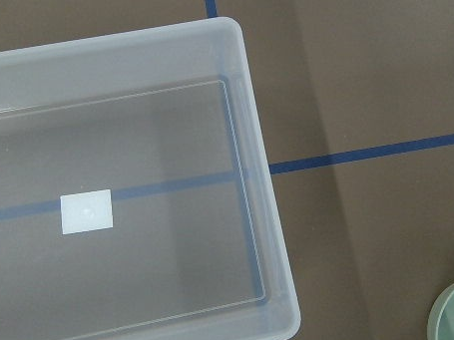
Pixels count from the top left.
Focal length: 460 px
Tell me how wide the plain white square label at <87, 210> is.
4 cm.
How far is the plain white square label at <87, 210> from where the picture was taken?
42 cm.
